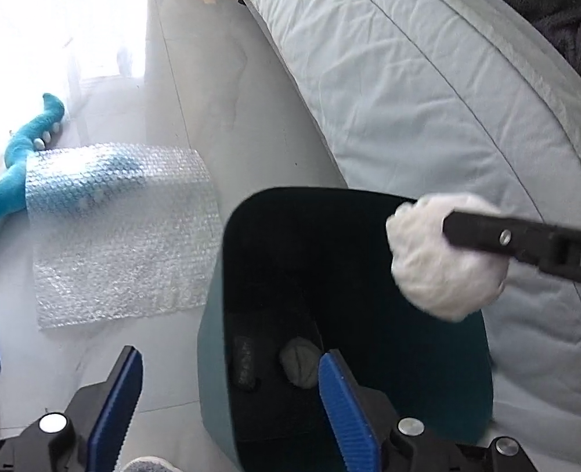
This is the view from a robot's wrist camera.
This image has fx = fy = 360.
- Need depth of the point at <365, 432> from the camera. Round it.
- I'd say 3 inches.
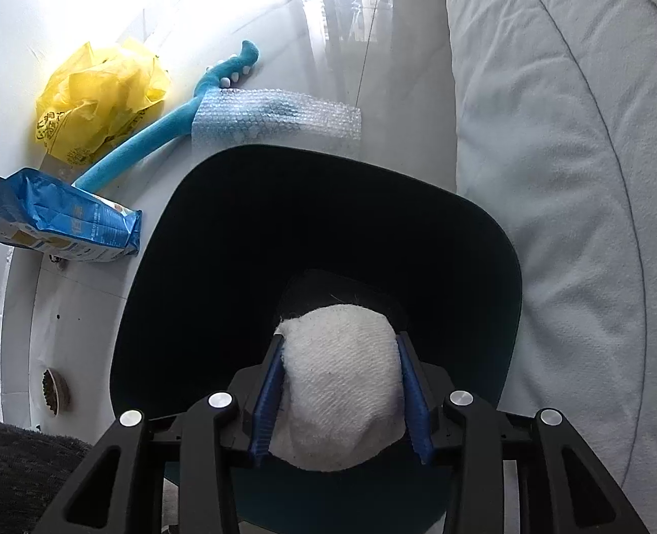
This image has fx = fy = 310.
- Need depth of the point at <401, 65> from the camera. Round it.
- I'd say 21 inches.
